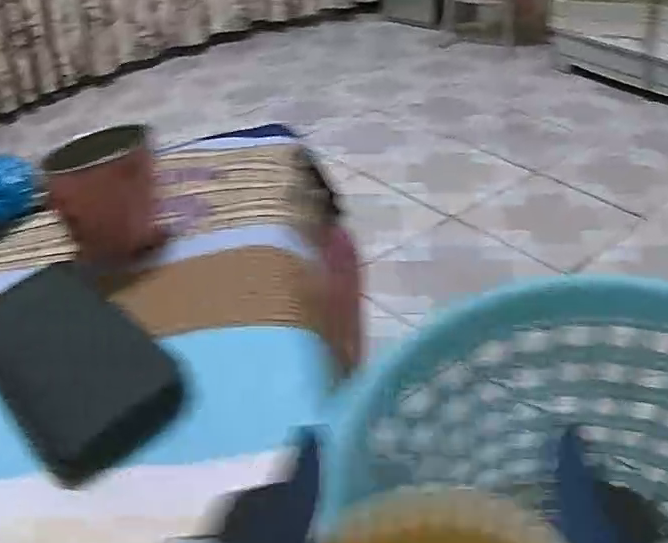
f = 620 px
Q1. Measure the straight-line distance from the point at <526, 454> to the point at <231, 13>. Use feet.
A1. 8.9

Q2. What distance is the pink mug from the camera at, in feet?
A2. 1.1

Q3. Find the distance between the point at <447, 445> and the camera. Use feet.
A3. 1.0

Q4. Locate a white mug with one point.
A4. not in this picture

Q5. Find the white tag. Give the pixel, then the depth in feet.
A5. white tag not visible

